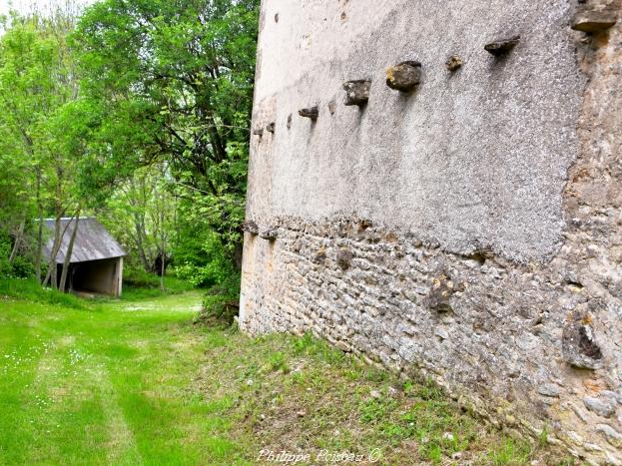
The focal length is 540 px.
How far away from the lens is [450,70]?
4321 mm

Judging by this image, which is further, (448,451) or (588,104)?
(448,451)

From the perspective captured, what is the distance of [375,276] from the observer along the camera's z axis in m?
5.44

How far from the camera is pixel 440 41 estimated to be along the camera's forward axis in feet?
14.8

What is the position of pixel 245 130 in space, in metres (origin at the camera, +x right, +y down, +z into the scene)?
(-1.64, -2.56, 13.57)

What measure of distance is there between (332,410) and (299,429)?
13.0 inches

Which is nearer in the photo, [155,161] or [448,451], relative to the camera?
[448,451]

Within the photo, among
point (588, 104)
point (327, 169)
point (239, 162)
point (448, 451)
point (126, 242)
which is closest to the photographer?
point (588, 104)

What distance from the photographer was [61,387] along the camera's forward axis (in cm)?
744

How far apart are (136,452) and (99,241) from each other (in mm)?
23623

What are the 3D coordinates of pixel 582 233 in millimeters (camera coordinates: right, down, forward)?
(1533, 0, 3053)

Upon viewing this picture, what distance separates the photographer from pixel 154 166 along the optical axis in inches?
652

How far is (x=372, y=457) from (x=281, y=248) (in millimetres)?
4990

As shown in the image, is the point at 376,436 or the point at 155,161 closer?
the point at 376,436

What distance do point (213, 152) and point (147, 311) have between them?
26.7 ft

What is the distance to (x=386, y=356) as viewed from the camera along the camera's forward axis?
5166 mm

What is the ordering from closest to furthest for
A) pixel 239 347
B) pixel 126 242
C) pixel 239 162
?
pixel 239 347 → pixel 239 162 → pixel 126 242

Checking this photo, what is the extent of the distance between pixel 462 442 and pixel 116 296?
25.3m

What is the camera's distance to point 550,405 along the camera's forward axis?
326 centimetres

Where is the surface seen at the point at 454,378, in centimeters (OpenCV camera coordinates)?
(110, 112, 416)

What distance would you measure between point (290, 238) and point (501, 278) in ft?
15.5

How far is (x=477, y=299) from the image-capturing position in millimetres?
3935

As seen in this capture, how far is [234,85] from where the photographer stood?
42.6 ft
